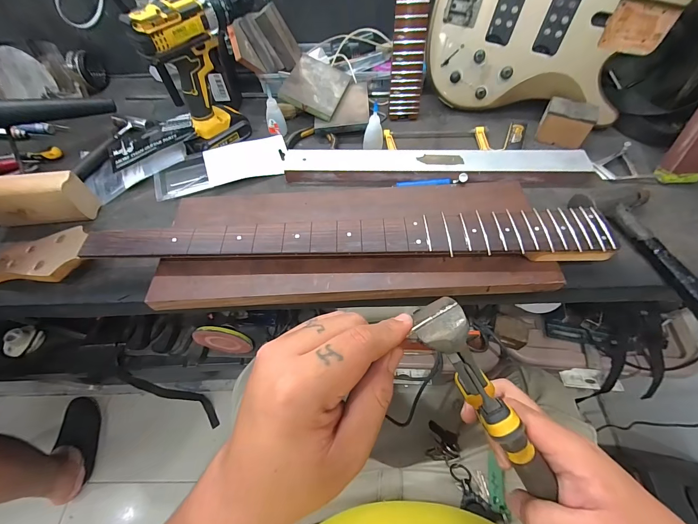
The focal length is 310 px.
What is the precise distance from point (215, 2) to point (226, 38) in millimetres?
151

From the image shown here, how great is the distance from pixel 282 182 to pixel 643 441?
1.157m

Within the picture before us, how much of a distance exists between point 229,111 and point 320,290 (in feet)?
1.276

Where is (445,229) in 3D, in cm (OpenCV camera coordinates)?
(12.0, -4.0, 38.2)

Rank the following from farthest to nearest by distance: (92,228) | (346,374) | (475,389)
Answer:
(92,228) → (475,389) → (346,374)

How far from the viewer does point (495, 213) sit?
0.395 meters

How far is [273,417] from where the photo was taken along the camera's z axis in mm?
148

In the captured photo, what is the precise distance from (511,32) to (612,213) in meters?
0.336

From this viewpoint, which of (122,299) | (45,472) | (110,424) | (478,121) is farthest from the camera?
(110,424)

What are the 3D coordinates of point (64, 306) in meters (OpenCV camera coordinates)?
(-0.372, 0.058, 0.402)

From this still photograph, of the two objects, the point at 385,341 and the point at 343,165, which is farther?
the point at 343,165

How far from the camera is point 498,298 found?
1.440ft

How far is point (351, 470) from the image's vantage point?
0.164 metres

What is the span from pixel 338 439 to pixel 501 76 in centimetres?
62.5

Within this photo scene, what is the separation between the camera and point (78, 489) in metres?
0.917

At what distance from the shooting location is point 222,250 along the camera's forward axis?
37.2cm

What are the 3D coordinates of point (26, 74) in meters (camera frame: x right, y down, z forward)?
(-0.605, -0.353, 0.578)

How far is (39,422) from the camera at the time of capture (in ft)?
3.223

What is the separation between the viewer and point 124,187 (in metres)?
0.500

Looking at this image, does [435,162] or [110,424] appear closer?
[435,162]

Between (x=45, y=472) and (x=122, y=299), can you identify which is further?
(x=45, y=472)

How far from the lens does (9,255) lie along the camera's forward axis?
0.412 meters

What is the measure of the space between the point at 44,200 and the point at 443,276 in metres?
0.538
